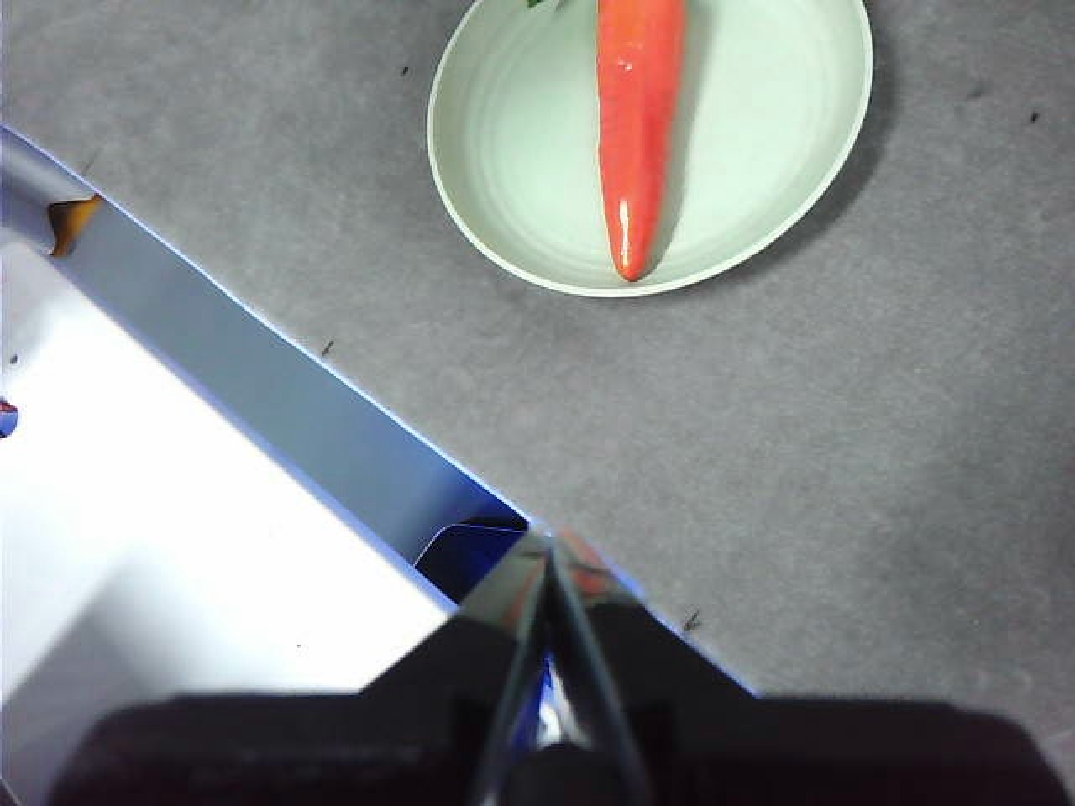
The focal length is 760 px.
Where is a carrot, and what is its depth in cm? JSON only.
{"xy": [639, 116], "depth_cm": 32.9}
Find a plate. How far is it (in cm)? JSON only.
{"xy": [758, 133], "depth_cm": 33.7}
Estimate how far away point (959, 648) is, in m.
0.271
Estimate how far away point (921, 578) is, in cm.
28.0
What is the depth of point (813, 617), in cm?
28.7
